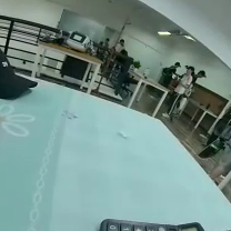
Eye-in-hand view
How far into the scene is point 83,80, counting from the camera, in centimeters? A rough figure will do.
About 370cm.
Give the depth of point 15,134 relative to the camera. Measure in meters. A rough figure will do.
About 0.30m.
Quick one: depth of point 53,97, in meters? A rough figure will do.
About 0.55m.
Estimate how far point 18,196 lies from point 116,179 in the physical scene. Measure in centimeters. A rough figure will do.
About 17cm.
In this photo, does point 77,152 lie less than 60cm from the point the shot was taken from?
Yes.
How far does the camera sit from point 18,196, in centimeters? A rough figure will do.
About 18cm.
